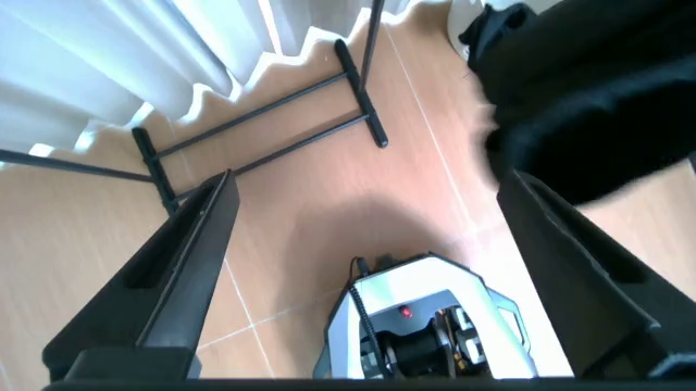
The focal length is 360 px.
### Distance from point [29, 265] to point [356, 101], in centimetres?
127 centimeters

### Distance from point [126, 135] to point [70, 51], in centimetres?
57 centimeters

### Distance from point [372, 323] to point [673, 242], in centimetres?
114 centimeters

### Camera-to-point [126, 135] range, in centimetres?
127 centimeters

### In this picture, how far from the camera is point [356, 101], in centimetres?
128 centimeters

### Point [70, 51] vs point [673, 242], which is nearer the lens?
point [70, 51]

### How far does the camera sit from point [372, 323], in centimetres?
99 centimeters

